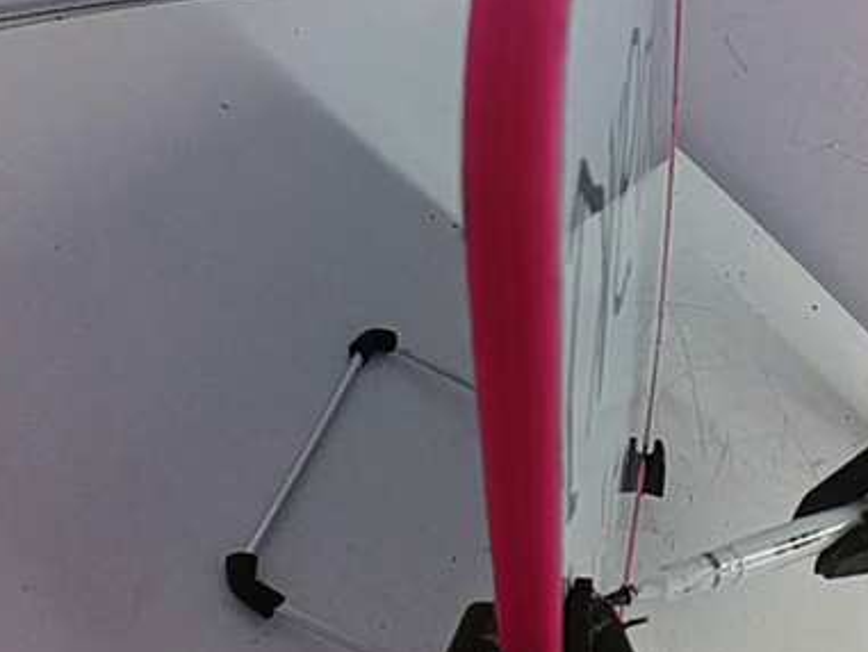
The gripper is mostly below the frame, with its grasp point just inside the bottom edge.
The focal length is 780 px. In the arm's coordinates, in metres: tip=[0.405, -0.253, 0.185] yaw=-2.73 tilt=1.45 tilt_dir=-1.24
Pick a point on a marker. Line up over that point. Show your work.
Marker: pixel (771, 550)
Where the gripper would land: below the image
Offset right in the image: about 0.078 m
Offset up in the image: about 0.048 m
Image right, in the arm's axes = (cos(yaw), sin(yaw)) = (cos(-2.73), sin(-2.73)) = (-0.916, -0.400)
Image up, in the arm's axes = (-sin(yaw), cos(yaw)) = (0.400, -0.916)
Move = offset right * image right + offset up * image up = 0.078 * (-0.916, -0.400) + 0.048 * (0.400, -0.916) = (-0.052, -0.075) m
Target = tip + move = (0.405, -0.253) + (-0.052, -0.075) = (0.353, -0.328) m
Distance to move = sqrt((-0.052)^2 + (-0.075)^2) = 0.091 m
Lined up before moving (within 0.02 m)? 0.091 >= 0.02, so no
